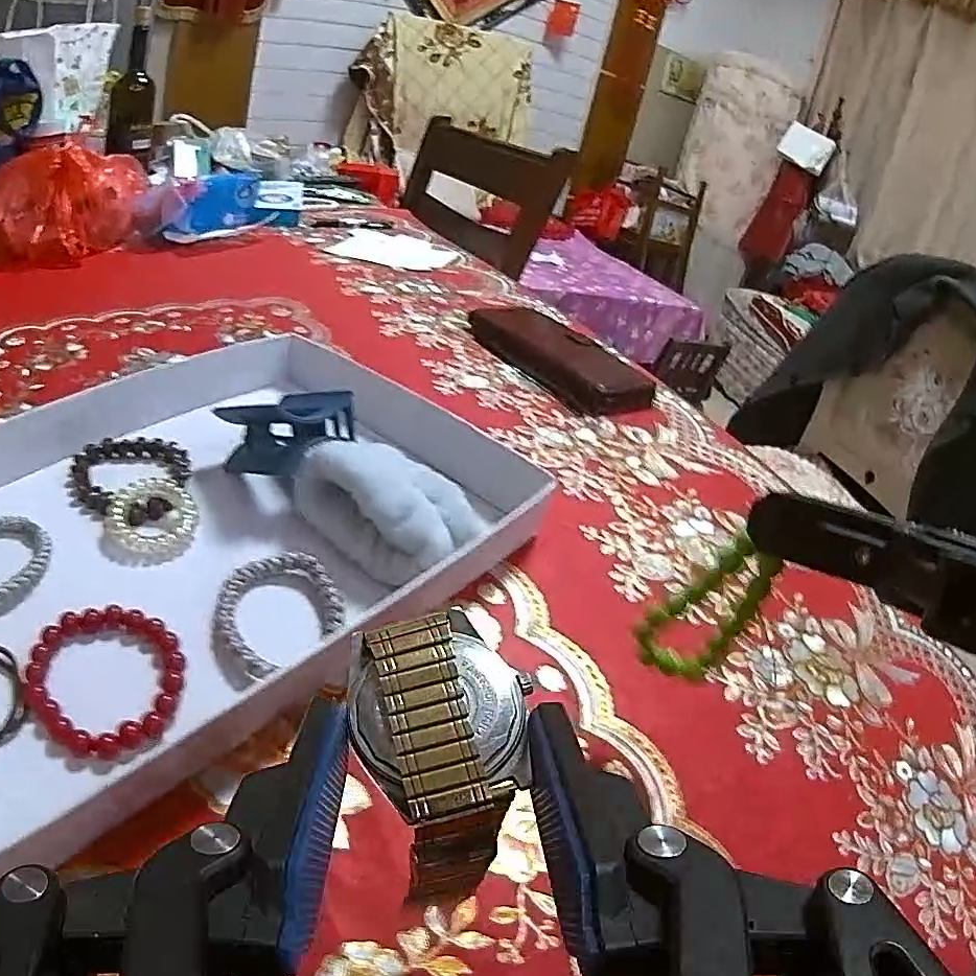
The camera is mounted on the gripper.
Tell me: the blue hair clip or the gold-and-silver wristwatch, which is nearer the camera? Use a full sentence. The nearer to the camera, of the blue hair clip and the gold-and-silver wristwatch, is the gold-and-silver wristwatch.
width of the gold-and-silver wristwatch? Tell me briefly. The gold-and-silver wristwatch is roughly 3.0 cm across.
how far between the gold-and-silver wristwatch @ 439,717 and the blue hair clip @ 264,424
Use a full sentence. The real-world distance between the gold-and-silver wristwatch @ 439,717 and the blue hair clip @ 264,424 is approximately 21.8 cm.
